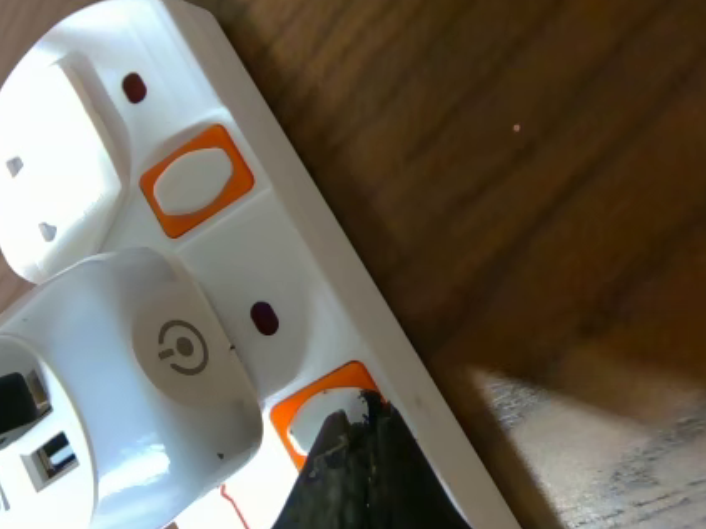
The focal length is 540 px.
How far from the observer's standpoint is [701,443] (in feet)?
0.333

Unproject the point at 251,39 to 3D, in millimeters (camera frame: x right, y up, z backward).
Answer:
(-25, 54, -129)

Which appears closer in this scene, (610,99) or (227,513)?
(610,99)

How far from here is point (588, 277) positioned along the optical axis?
10.5 cm

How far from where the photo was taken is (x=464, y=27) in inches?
4.24

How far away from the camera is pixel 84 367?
8.4 cm

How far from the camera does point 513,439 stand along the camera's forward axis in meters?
0.117

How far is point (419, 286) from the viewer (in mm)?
121

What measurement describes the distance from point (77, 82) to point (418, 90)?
7.4 centimetres

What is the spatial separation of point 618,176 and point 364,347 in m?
0.058

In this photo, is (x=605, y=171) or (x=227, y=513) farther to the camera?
(x=227, y=513)

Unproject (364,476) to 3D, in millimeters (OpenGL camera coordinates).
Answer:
(2, -29, -75)

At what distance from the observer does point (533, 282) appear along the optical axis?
11.0cm

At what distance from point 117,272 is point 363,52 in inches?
2.71

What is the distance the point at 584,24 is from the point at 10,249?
0.448ft

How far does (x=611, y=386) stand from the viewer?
0.107 metres

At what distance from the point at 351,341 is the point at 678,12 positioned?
0.083 metres

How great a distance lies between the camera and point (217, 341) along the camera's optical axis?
98mm

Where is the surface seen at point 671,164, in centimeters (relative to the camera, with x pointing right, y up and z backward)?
(5.7, 1.8, -9.6)

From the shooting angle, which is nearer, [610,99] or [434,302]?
[610,99]
